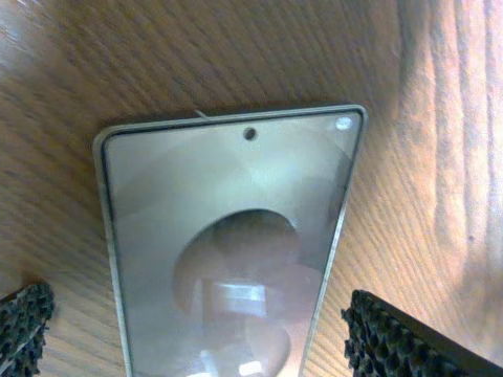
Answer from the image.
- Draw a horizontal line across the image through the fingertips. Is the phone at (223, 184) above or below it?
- In the image, the phone at (223, 184) is above the fingertips.
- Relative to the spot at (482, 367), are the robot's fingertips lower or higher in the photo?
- In the photo, the robot's fingertips appear higher than the spot at (482, 367).
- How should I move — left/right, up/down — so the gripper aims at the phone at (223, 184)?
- Depth aside, aligning with the phone at (223, 184) needs a move of 0.01 m right and 0.03 m up.
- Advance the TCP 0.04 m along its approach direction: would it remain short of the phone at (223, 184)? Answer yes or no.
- No.
